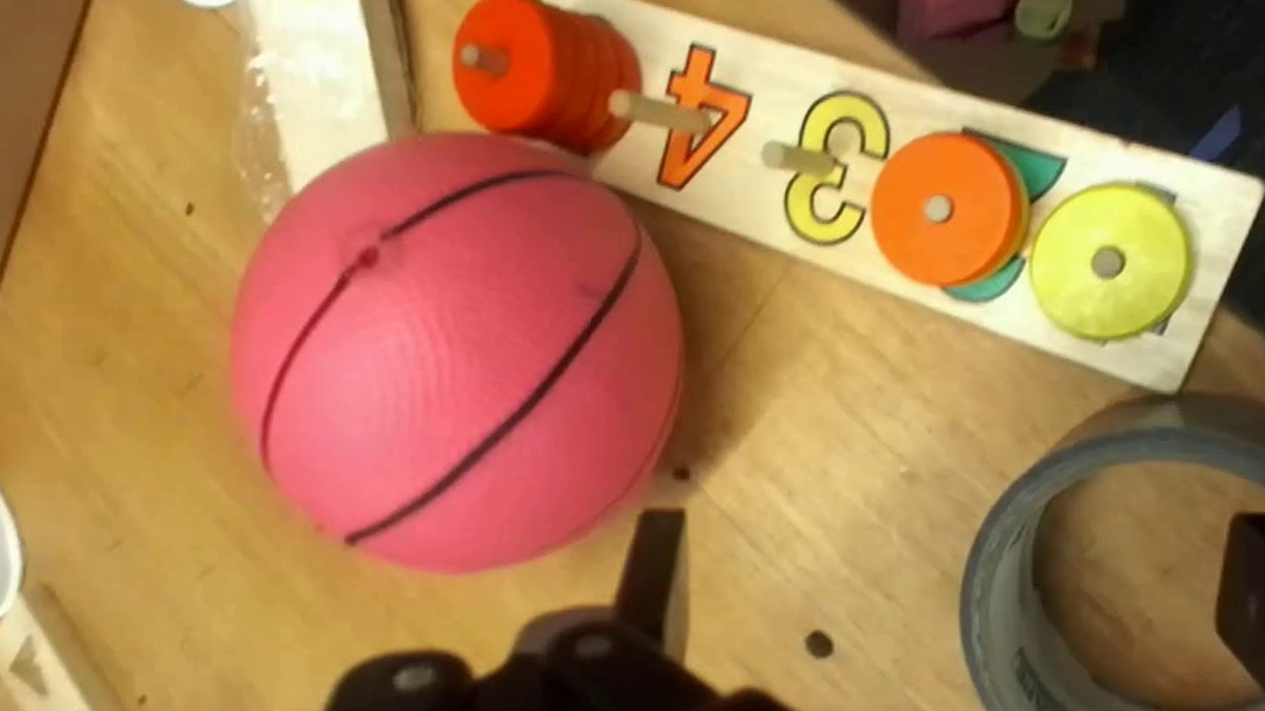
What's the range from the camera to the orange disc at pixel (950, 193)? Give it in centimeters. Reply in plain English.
The estimated depth of the orange disc at pixel (950, 193) from the camera is 24 centimeters.
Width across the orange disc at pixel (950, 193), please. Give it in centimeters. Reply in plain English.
The true width of the orange disc at pixel (950, 193) is 4 centimeters.
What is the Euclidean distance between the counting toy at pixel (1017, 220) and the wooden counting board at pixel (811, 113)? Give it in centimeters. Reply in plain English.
The vector from the counting toy at pixel (1017, 220) to the wooden counting board at pixel (811, 113) has a length of 7 centimeters.
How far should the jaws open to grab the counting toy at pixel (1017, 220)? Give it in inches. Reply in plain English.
To fit around the counting toy at pixel (1017, 220), the fingers should spread 2 inches.
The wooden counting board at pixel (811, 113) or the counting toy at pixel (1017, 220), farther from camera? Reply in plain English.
Measured from the camera, the farther of the wooden counting board at pixel (811, 113) and the counting toy at pixel (1017, 220) is the wooden counting board.
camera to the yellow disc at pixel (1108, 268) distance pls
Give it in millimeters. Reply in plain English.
From where the picture was taken, the yellow disc at pixel (1108, 268) is about 236 millimeters away.
